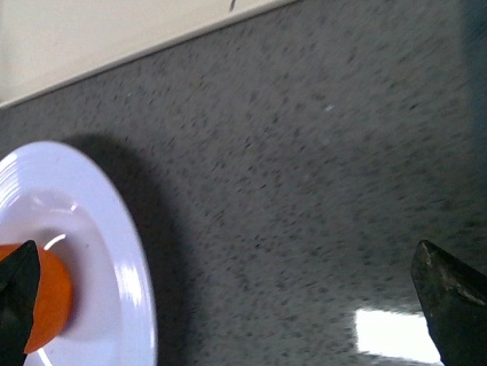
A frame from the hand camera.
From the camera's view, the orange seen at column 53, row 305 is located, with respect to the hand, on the left.
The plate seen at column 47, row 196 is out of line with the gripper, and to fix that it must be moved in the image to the right.
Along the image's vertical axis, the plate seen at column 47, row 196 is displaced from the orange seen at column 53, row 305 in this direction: up.
